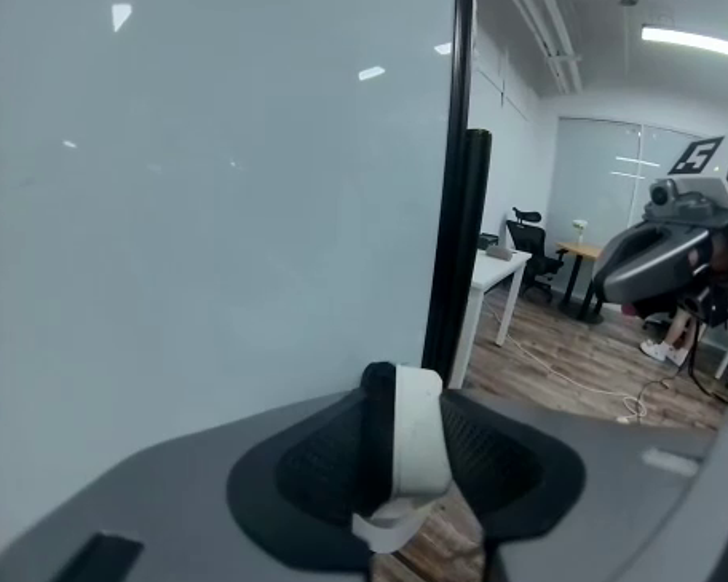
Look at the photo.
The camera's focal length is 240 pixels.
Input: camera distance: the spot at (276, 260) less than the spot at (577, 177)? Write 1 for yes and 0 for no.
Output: 1
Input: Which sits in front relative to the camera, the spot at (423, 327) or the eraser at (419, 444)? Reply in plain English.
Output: I'd say the eraser at (419, 444).
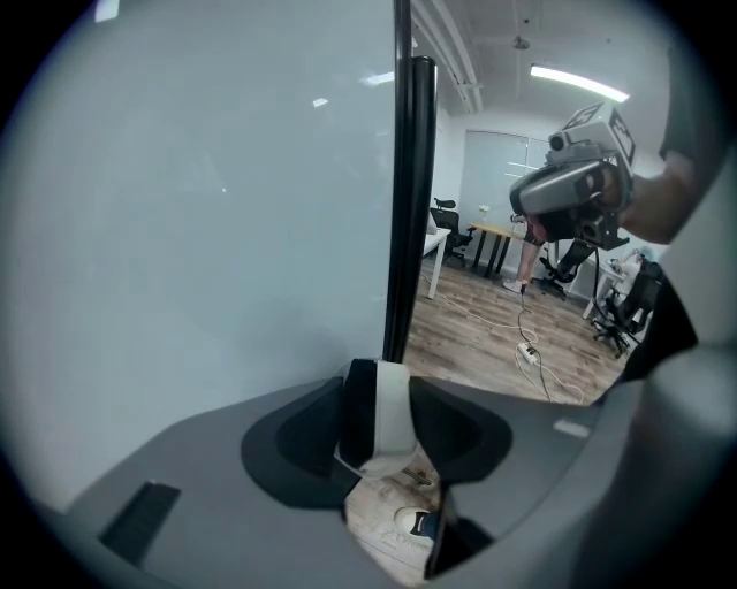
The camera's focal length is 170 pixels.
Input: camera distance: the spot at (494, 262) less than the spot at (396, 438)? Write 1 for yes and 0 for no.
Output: 0
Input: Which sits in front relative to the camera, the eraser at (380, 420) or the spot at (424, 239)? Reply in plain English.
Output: I'd say the eraser at (380, 420).
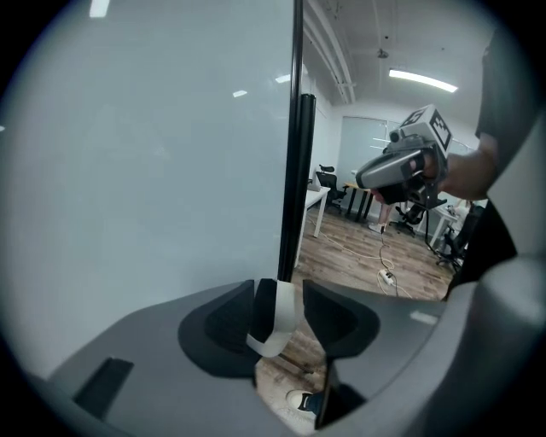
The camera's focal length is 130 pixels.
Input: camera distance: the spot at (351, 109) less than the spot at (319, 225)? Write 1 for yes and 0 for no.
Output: 0
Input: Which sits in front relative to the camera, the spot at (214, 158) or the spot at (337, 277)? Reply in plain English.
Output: I'd say the spot at (214, 158).
